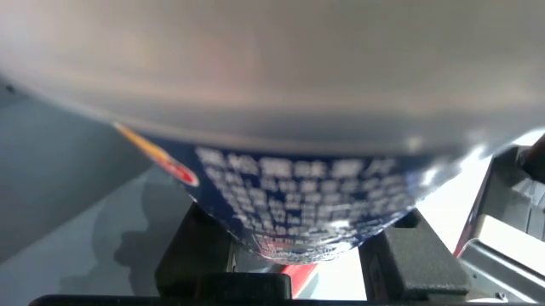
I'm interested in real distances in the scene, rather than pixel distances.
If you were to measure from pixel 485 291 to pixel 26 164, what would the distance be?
537 millimetres

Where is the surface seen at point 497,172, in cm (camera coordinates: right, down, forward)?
(37.7, 2.7, 46.0)

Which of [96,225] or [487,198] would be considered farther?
[487,198]

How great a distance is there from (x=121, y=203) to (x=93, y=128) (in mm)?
86

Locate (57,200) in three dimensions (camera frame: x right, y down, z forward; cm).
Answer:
(-16.3, 3.3, 21.0)

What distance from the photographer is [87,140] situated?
246 millimetres

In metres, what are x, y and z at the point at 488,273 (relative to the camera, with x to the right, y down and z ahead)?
(0.296, 0.160, 0.376)

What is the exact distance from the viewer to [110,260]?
0.631 feet

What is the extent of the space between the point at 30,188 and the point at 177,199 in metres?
0.109

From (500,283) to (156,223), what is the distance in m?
0.443

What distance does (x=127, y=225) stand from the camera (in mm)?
209

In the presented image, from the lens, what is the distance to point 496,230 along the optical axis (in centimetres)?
38.8

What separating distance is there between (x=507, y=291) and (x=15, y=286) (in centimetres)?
52.1

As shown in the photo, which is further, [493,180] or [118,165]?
[493,180]

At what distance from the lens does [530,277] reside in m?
0.360

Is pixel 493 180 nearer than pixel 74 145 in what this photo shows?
No

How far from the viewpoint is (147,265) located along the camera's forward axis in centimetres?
19.5

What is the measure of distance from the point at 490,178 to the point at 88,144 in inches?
22.33

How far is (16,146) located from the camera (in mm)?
229

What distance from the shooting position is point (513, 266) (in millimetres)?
366

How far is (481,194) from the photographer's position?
1.457 feet
